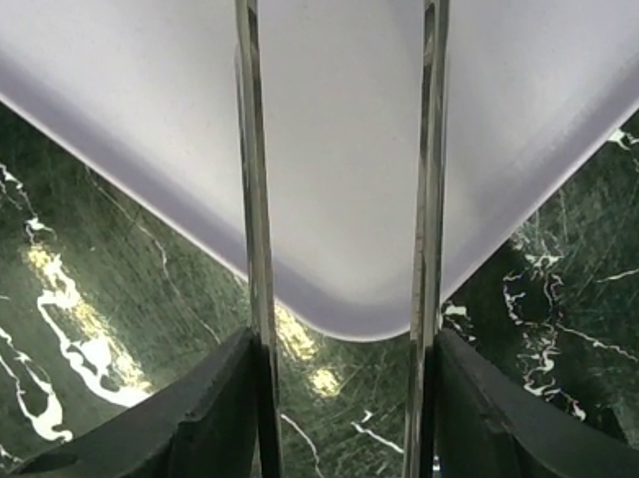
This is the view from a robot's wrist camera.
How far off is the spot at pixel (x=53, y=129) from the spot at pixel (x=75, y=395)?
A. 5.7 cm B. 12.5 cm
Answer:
B
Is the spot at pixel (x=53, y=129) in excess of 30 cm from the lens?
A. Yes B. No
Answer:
B
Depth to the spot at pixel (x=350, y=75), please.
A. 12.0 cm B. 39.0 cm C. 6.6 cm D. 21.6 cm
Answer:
D
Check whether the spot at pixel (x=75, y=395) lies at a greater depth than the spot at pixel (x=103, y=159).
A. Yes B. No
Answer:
A
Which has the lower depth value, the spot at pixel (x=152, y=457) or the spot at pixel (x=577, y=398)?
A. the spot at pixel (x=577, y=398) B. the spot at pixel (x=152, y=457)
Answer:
B
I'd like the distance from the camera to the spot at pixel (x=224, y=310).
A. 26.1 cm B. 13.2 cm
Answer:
A
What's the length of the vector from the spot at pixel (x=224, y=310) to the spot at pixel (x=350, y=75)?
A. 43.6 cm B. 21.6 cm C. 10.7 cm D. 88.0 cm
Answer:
C
